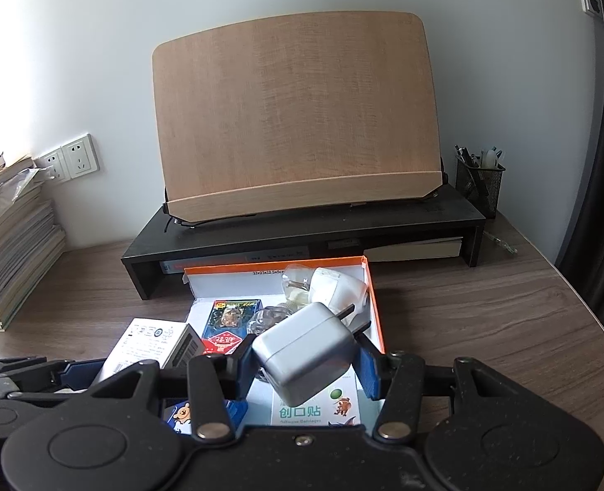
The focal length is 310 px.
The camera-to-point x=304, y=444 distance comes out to 51 mm.
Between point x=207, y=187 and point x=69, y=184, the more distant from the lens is point x=69, y=184.
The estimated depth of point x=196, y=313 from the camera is 369 mm.
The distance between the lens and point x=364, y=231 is 357 mm.
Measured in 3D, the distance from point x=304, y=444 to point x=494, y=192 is 550 mm.
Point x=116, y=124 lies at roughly 481 mm from the camera.
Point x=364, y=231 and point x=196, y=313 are 230 mm apart.
